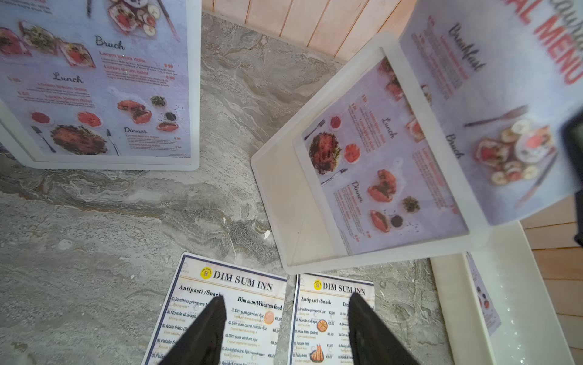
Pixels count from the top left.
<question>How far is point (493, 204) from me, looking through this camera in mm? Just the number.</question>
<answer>127</answer>
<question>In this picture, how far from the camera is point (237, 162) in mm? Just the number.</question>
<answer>303</answer>
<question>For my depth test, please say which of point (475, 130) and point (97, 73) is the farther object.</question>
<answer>point (97, 73)</answer>
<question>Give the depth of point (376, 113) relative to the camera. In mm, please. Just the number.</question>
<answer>171</answer>
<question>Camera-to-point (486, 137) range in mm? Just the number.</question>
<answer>125</answer>
